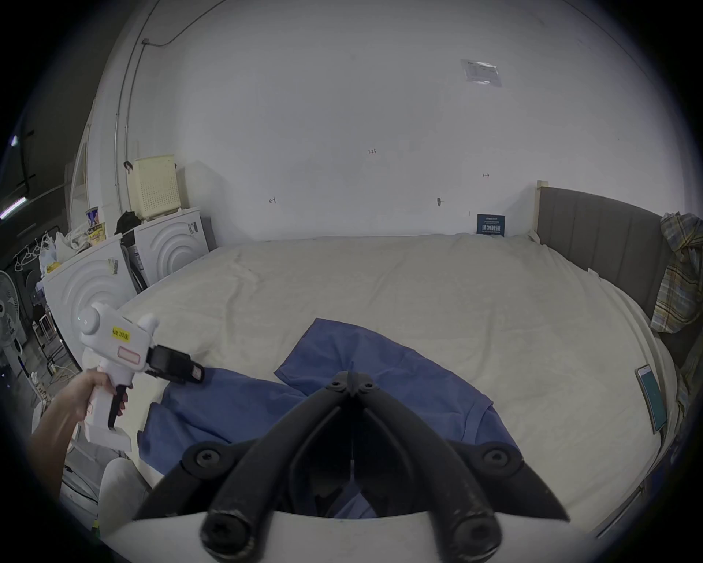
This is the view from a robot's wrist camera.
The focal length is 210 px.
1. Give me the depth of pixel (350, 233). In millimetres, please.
~1171 millimetres
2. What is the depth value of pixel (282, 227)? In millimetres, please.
~1250 millimetres
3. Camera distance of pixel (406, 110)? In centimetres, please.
~80.5 centimetres
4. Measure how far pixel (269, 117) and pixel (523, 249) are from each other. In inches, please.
~60.4 inches
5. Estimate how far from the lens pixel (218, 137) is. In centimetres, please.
~104.9 centimetres
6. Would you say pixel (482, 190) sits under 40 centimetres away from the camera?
No
